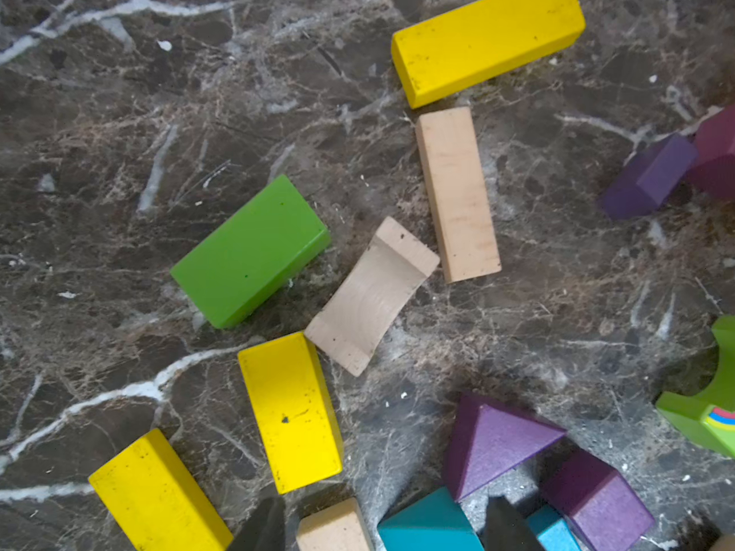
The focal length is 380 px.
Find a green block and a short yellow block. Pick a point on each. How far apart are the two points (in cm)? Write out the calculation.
Green block: at (249, 249), depth: about 15.8 cm
Short yellow block: at (292, 414), depth: about 15.9 cm
Offset in the image plane: about 6.6 cm
Depth offset = 15.9 - 15.8 = 0.1 cm
Total distance = sqrt(offset in the image plane^2 + depth offset^2) = sqrt(6.6^2 + 0.1^2) = 6.6 cm
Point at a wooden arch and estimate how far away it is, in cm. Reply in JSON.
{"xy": [372, 298], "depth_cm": 18.0}
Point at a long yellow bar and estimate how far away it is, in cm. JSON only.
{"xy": [487, 37], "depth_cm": 18.1}
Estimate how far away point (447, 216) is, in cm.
18.0
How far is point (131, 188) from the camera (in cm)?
18.3
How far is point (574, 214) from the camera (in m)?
0.199
